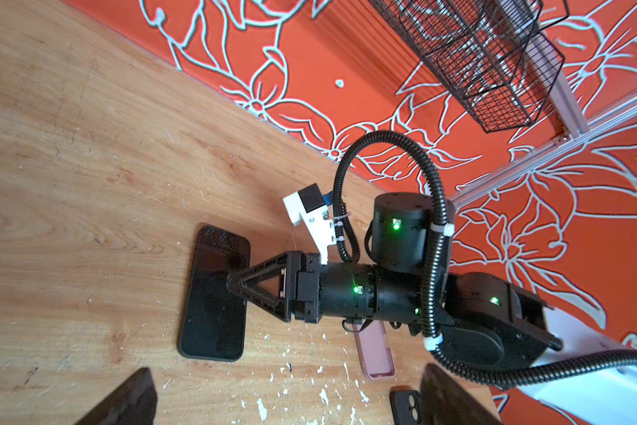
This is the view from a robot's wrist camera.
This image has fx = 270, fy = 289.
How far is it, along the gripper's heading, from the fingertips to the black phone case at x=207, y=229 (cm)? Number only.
25.2
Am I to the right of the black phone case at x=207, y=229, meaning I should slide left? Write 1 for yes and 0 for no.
1
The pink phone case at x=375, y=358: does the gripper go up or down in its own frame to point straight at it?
down
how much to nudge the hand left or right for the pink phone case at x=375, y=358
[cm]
right 15.8
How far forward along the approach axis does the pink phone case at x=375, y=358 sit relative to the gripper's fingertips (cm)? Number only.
24.2
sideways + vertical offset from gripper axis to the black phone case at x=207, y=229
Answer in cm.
left 9.6, down 7.1
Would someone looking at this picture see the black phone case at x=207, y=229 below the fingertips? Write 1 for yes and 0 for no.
0
